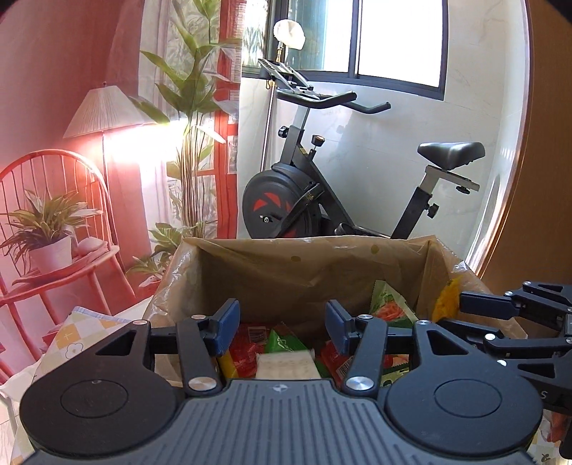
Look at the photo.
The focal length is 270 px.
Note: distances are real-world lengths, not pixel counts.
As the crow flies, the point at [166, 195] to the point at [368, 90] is 38.7 inches.
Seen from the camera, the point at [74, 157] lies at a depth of 20.0 inches.
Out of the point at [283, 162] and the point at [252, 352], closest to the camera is the point at [252, 352].
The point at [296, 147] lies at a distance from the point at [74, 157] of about 33.6 inches.
